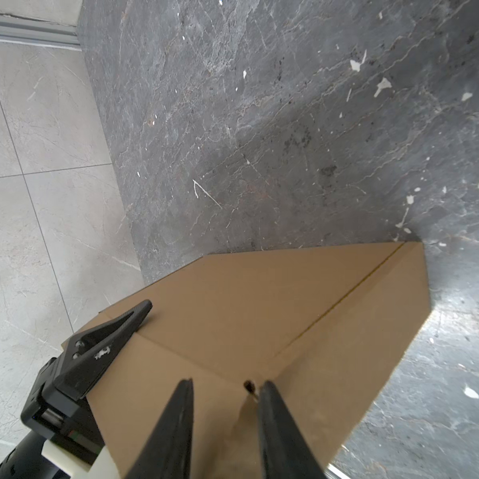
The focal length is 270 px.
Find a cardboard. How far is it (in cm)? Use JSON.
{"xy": [311, 320], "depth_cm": 12.8}
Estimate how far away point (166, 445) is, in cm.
6.5
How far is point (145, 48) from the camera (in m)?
0.389
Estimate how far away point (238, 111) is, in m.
0.282
